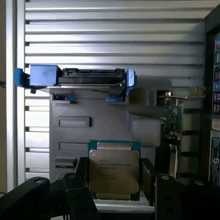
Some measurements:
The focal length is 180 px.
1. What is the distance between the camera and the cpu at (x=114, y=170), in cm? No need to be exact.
13 cm
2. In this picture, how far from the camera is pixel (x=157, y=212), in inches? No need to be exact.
3 in
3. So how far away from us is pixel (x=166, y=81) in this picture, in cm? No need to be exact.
32 cm
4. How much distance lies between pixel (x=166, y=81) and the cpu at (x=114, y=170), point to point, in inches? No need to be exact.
9 in
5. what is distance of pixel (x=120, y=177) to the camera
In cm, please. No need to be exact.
13 cm
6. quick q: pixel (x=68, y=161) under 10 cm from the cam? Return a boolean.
False
